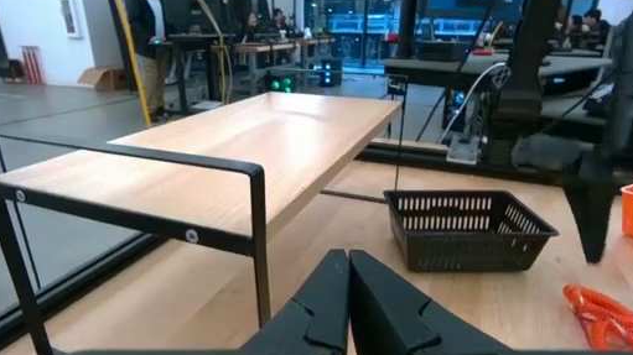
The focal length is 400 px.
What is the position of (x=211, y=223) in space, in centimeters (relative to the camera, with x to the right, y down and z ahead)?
(-5.3, 2.3, 20.1)

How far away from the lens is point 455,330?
0.207 feet

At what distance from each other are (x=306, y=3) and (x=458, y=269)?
4093 millimetres

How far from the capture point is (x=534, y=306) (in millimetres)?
375

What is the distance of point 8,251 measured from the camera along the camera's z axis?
0.27m

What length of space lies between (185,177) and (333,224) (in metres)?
0.29

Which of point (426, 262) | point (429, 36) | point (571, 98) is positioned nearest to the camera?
point (426, 262)

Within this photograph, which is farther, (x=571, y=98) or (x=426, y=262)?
(x=571, y=98)

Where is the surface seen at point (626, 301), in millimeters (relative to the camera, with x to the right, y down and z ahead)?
(298, 119, 383)

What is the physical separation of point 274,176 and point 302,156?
0.05 m

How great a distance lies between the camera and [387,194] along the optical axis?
1.578 feet

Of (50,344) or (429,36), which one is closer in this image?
(50,344)

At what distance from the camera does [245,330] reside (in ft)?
1.10

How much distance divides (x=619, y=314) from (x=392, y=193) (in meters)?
0.24

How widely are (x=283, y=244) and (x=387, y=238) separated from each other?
0.421ft

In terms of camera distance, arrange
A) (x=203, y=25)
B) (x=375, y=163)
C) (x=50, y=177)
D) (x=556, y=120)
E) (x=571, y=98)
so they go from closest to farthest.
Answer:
(x=50, y=177) → (x=375, y=163) → (x=556, y=120) → (x=571, y=98) → (x=203, y=25)

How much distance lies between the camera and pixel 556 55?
1.44 meters

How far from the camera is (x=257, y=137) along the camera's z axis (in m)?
0.36

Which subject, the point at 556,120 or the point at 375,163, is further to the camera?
the point at 556,120

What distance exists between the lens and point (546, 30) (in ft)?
1.96

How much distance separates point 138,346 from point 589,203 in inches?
15.05

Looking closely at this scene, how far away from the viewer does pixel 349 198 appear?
60.5cm

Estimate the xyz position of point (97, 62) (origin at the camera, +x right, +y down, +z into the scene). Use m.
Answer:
(-2.526, -1.325, 4.593)
